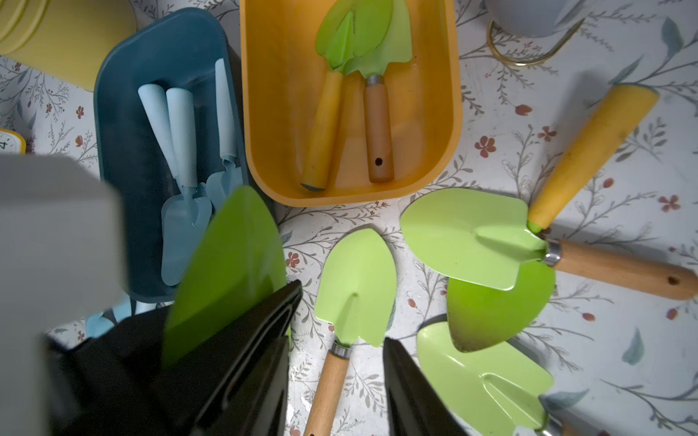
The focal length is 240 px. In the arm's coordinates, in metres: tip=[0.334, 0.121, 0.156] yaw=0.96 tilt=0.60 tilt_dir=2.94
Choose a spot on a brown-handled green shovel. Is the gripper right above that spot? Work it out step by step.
Brown-handled green shovel: at (355, 287)
Going straight down, the gripper lands at: (379, 284)
Offset right in the picture: about -0.023 m
Offset up in the picture: about -0.005 m
Picture right, in the arm's axes = (cos(yaw), sin(yaw)) = (cos(0.96), sin(0.96)) = (0.574, 0.819)
Picture up, in the arm's axes = (-sin(yaw), cos(yaw)) = (-0.819, 0.574)
Move = offset right * picture right + offset up * picture up = -0.023 * (0.574, 0.819) + (-0.005) * (-0.819, 0.574) = (-0.009, -0.022) m
Goal = tip + move = (0.334, 0.121) + (-0.009, -0.022) = (0.325, 0.099) m
Length of the move = sqrt((-0.009)^2 + (-0.022)^2) = 0.024 m
Lined up (within 0.02 m)? 0.024 >= 0.02, so no
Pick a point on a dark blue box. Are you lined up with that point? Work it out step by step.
Dark blue box: at (125, 113)
Going straight down, the gripper lands at: (379, 284)
Offset right in the picture: about -0.277 m
Offset up in the picture: about 0.167 m
Picture right, in the arm's axes = (cos(yaw), sin(yaw)) = (cos(0.96), sin(0.96)) = (0.574, 0.819)
Picture up, in the arm's axes = (-sin(yaw), cos(yaw)) = (-0.819, 0.574)
Move = offset right * picture right + offset up * picture up = -0.277 * (0.574, 0.819) + 0.167 * (-0.819, 0.574) = (-0.296, -0.131) m
Goal = tip + move = (0.334, 0.121) + (-0.296, -0.131) = (0.038, -0.010) m
Length of the move = sqrt((-0.296)^2 + (-0.131)^2) = 0.324 m
Lined up (within 0.02 m)? 0.324 >= 0.02, so no
